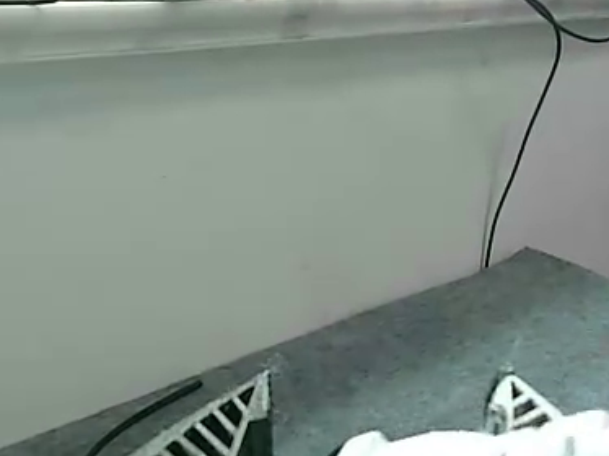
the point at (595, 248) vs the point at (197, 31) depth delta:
0.390 meters
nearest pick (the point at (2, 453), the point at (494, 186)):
The point at (2, 453)
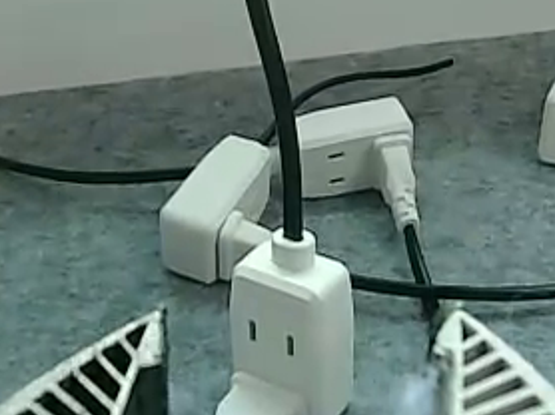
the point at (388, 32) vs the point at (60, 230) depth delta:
0.133 meters
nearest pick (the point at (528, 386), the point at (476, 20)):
The point at (528, 386)
